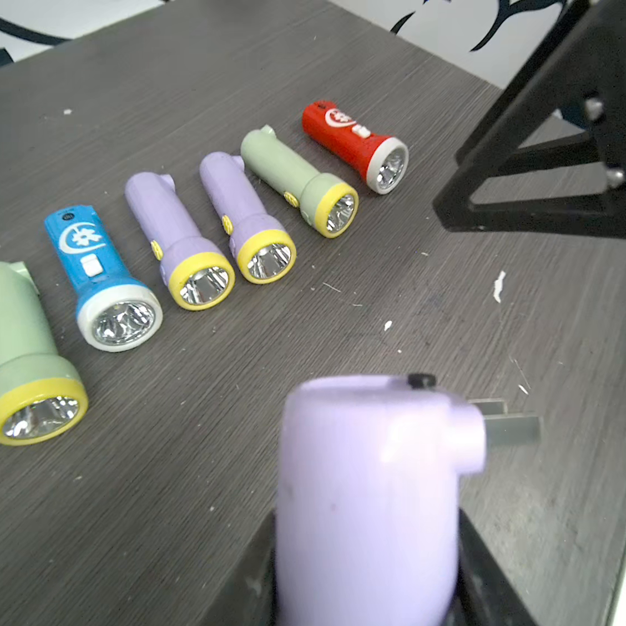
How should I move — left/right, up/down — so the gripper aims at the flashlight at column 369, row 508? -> Right by 0.1 in, up by 1.2 in
